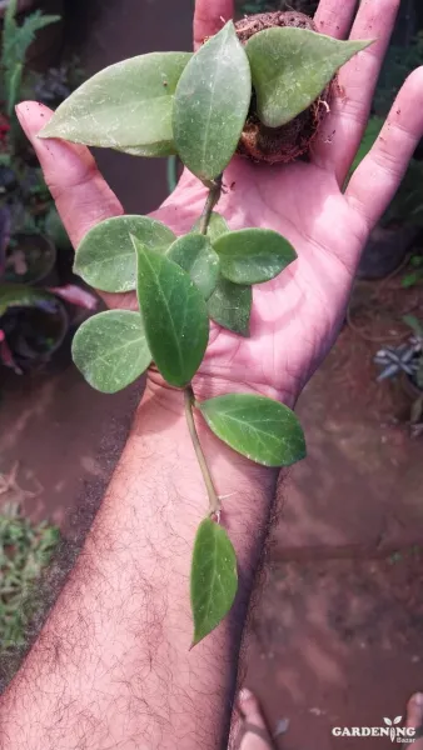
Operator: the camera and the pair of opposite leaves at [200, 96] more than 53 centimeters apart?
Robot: no
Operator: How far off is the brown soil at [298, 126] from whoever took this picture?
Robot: Looks like 43.8 centimeters.
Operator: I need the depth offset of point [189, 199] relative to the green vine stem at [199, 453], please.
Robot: by 8.0 centimeters
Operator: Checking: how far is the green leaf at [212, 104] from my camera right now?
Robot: Looks like 38.7 centimeters.
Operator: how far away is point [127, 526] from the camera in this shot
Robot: The camera is 46.0 centimeters from point [127, 526].
